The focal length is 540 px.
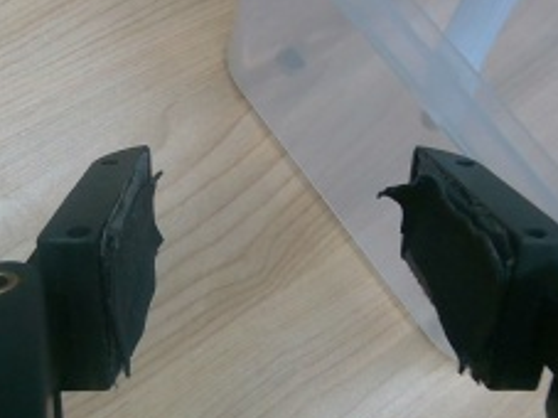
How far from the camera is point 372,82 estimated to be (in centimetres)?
15.1

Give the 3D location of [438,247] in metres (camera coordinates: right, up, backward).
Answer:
(0.029, -0.007, -0.098)

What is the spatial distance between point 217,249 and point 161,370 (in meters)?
0.047

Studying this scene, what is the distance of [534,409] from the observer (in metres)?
0.209

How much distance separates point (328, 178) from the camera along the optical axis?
202mm

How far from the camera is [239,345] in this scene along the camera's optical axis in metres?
0.192

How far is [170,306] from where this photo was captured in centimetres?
19.0

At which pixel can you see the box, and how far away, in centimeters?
(362,87), 15.5 centimeters

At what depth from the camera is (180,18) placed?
22.5 cm

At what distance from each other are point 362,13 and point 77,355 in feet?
0.320

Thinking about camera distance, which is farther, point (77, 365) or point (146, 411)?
point (146, 411)

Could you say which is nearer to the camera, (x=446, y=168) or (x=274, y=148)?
(x=446, y=168)

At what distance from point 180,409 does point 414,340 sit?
0.090m

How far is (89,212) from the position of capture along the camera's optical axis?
0.082 m

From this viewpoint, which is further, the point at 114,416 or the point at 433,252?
the point at 114,416

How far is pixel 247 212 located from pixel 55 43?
10.5cm

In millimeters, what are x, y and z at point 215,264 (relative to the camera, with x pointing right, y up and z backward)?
(-24, -20, -198)

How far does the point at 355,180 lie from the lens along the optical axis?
0.190 m
